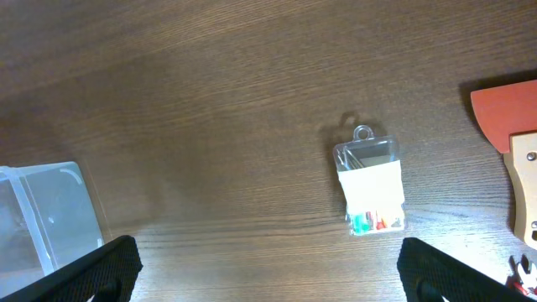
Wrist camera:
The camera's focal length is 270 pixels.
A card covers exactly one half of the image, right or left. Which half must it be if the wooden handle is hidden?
right
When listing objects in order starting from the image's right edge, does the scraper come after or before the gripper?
before
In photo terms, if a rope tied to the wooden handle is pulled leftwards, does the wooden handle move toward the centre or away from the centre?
toward the centre
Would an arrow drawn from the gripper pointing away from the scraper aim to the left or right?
left
